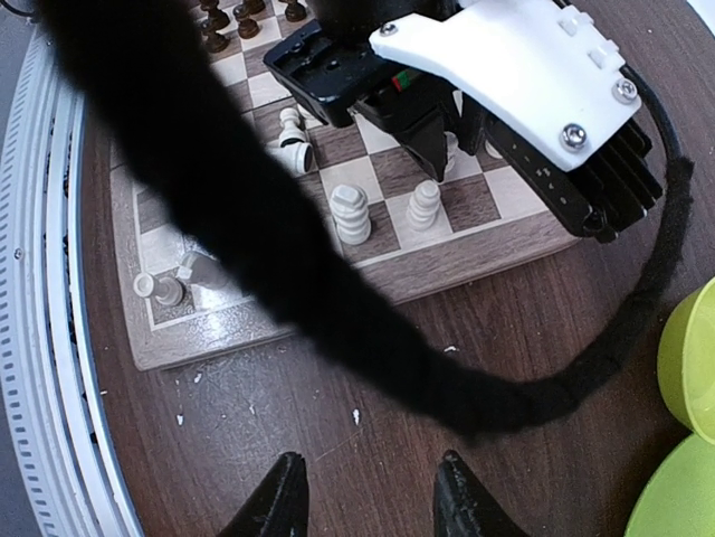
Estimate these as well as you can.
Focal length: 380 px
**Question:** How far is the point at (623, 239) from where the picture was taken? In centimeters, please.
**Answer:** approximately 22.5 cm

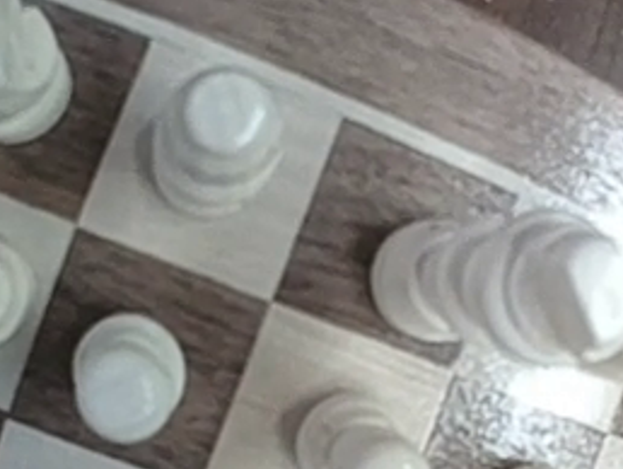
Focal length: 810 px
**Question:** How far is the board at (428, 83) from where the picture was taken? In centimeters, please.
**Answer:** approximately 12.4 cm

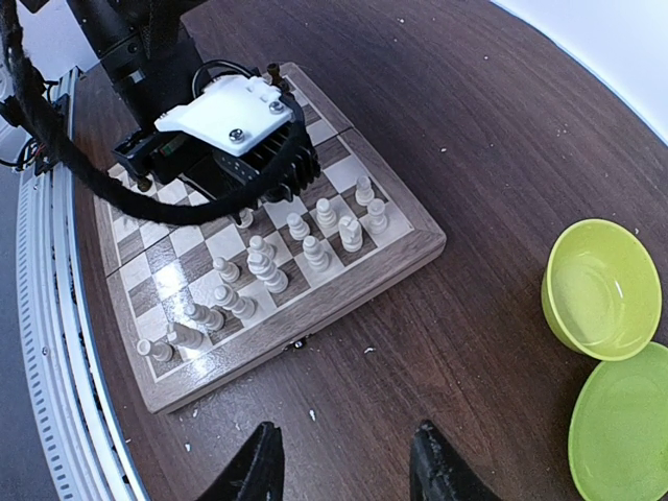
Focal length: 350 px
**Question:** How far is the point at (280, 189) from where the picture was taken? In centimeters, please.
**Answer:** approximately 16.1 cm

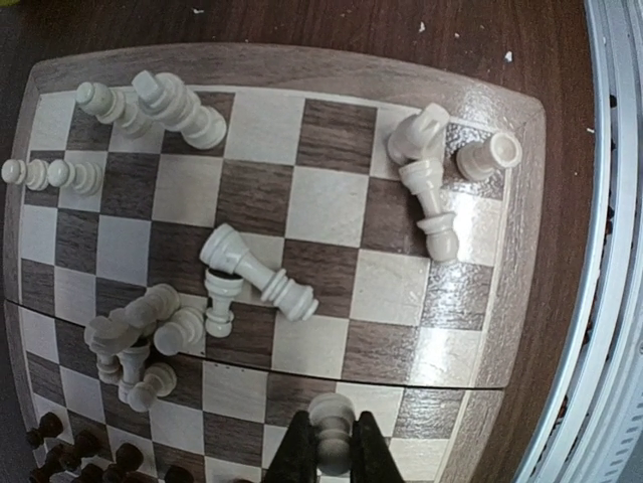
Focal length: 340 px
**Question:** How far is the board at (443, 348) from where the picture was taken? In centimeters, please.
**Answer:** approximately 14.1 cm

